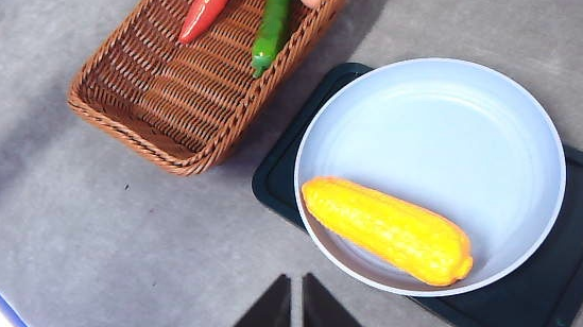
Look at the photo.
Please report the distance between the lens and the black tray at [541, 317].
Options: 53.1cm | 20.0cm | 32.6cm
32.6cm
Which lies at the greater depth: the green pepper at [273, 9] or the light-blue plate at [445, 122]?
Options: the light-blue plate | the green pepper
the green pepper
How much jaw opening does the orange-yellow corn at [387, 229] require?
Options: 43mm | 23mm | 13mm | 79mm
43mm
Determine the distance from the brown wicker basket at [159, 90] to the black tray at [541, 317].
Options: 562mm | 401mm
401mm
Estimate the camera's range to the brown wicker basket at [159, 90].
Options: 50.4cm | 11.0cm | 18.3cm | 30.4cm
50.4cm
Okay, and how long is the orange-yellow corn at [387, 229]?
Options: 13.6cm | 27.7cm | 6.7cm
13.6cm
